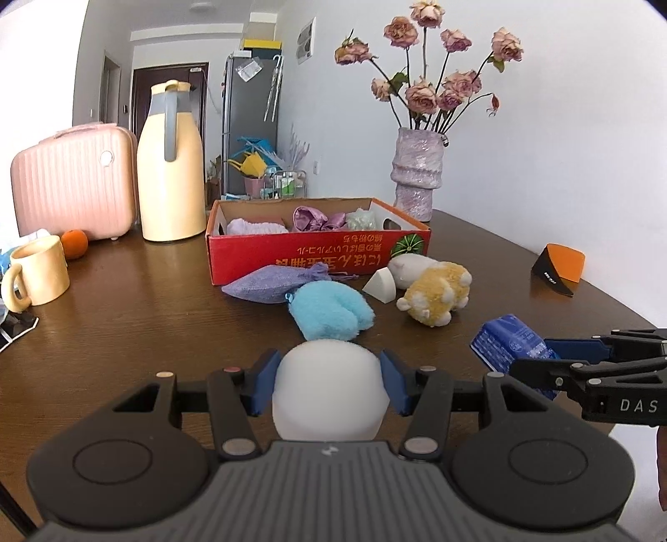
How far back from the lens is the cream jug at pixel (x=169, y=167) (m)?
0.487
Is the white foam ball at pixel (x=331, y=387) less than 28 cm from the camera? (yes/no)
yes
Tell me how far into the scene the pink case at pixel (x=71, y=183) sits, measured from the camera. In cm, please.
43.5
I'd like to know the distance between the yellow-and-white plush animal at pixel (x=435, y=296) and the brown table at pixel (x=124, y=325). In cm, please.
35.6
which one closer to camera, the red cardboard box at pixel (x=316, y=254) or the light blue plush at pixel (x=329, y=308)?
light blue plush
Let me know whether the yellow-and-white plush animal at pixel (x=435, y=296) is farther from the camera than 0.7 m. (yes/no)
no
